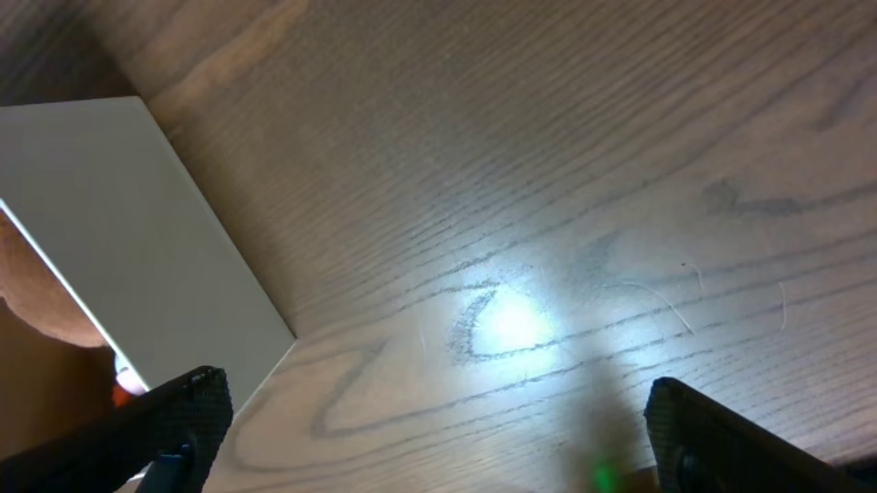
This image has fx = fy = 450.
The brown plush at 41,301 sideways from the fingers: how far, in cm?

19.7 left

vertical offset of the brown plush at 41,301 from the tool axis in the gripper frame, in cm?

4.6 down

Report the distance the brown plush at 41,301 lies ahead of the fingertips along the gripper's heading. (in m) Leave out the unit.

0.115

